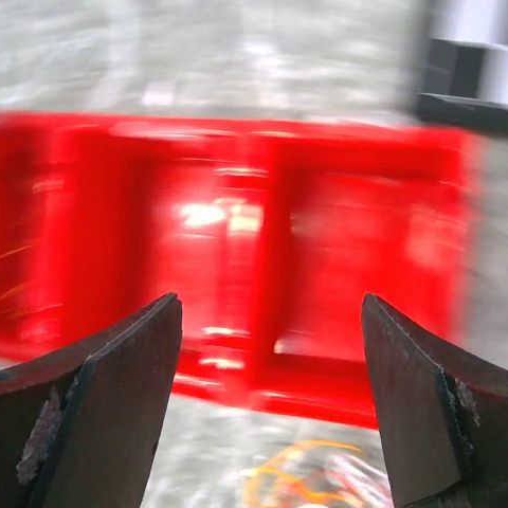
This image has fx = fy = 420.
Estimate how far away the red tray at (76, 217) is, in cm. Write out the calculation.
Actual size ~ 17.0 cm
Edges: (195, 396), (208, 120)
Size in the image = sqrt((208 - 195)**2 + (396 - 120)**2) = 276 px
Distance = focal length * actual size / size in the image = 420 * 17.0 / 276 = 25.9 cm
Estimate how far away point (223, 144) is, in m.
0.243
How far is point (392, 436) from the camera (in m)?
0.106
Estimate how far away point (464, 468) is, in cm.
6.3
